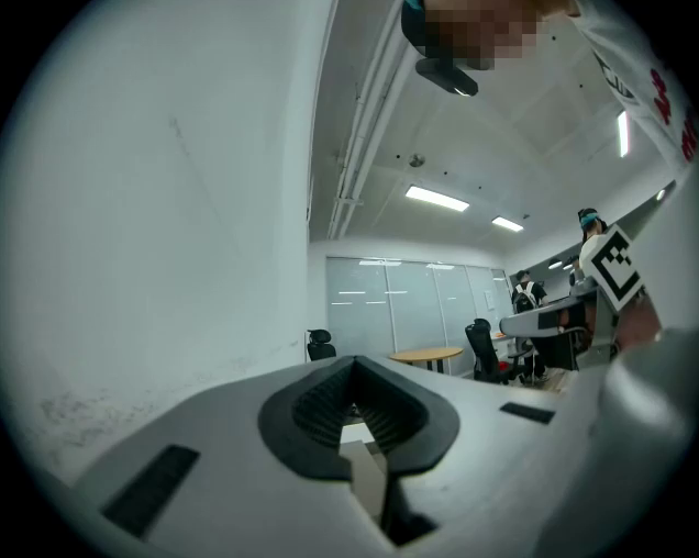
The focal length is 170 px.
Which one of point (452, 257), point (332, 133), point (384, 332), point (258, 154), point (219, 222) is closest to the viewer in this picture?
point (219, 222)

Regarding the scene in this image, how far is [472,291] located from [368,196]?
2948 millimetres

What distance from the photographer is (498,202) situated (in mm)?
3090

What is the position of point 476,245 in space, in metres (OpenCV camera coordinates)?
(3.381, -0.896, 3.763)

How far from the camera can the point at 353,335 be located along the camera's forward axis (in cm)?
234.1

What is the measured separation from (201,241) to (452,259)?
13.185ft

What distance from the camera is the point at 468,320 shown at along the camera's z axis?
9.441ft

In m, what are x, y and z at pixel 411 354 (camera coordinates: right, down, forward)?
(0.846, 1.030, 2.079)

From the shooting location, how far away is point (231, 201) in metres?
0.12

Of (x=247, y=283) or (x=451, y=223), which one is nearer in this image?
(x=247, y=283)

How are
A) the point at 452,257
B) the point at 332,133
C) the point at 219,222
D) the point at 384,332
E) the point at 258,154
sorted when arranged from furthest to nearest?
the point at 452,257, the point at 384,332, the point at 332,133, the point at 258,154, the point at 219,222

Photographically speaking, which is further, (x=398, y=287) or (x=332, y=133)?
(x=398, y=287)

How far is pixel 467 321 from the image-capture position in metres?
2.86

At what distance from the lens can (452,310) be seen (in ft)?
9.35

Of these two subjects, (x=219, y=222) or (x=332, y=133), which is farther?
(x=332, y=133)

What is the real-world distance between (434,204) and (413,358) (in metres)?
2.94

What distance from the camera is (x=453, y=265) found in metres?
3.26

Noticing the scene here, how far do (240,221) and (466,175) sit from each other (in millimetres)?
3853

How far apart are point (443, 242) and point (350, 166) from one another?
2.87 metres

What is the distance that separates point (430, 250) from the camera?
3224 millimetres

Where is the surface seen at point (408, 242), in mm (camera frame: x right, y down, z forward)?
(1162, -731, 3146)

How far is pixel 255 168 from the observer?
162mm

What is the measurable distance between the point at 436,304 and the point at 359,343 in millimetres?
1586
